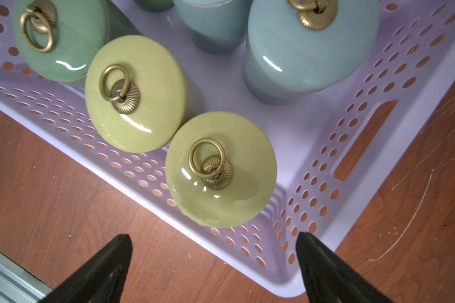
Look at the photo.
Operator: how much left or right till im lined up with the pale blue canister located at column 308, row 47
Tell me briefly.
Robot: 0.055 meters to the right or so.
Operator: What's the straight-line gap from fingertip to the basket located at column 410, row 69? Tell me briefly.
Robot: Approximately 0.181 meters.
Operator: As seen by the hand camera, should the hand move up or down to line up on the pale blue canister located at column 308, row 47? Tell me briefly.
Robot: In the picture, up.
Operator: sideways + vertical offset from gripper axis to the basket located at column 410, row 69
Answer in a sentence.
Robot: Move the gripper 0.144 meters to the right and 0.077 meters up.
